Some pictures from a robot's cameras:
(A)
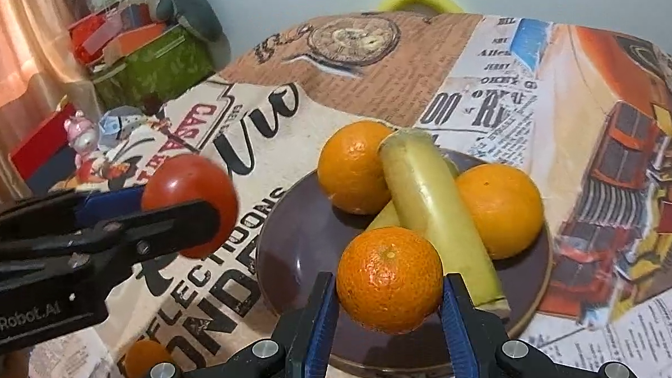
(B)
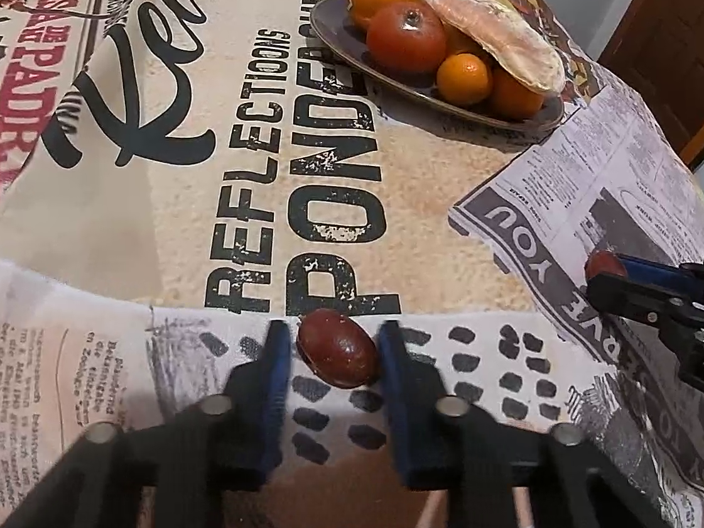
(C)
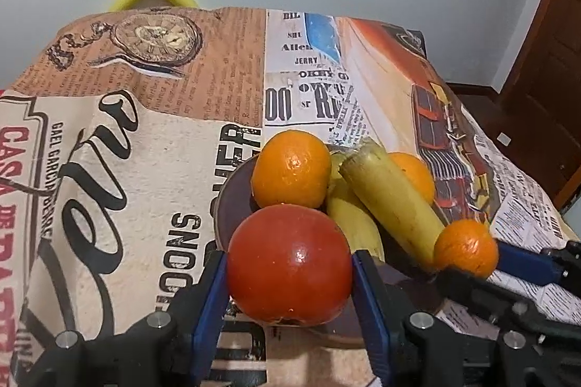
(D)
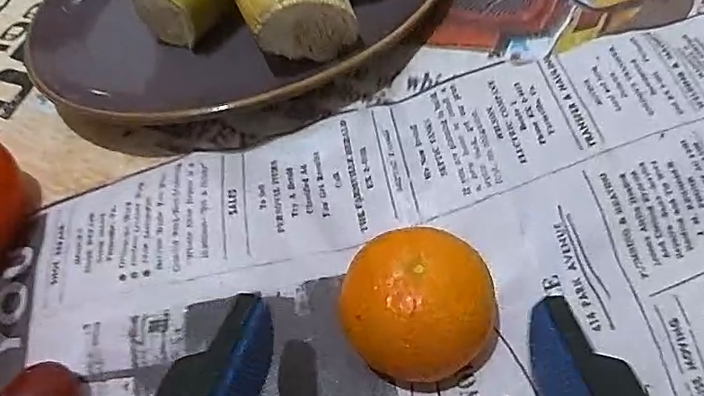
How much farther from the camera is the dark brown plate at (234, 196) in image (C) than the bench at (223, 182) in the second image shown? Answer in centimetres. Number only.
8.4
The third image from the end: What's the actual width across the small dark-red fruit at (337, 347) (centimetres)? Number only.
2.1
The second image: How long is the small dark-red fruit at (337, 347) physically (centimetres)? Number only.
3.1
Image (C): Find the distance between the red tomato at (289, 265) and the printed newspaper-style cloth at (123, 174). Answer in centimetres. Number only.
20.7
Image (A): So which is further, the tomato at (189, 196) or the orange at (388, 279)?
tomato
